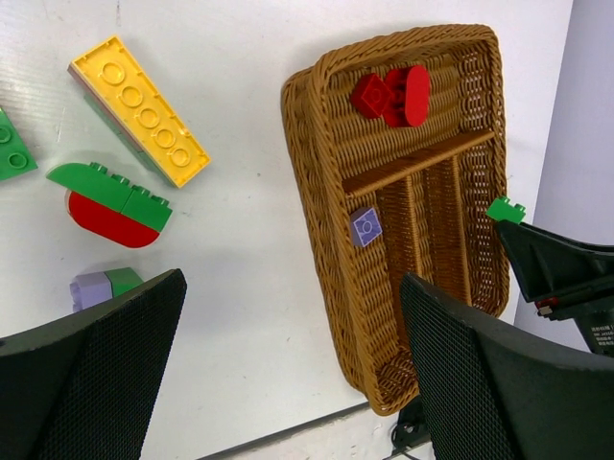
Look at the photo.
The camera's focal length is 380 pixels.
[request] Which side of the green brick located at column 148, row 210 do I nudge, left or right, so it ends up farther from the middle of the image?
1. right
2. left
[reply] 1
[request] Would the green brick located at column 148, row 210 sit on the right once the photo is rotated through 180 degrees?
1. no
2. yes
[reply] 2
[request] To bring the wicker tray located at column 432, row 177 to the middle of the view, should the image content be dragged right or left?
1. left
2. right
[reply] 1
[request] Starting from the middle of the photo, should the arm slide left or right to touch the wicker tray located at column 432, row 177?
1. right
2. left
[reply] 1
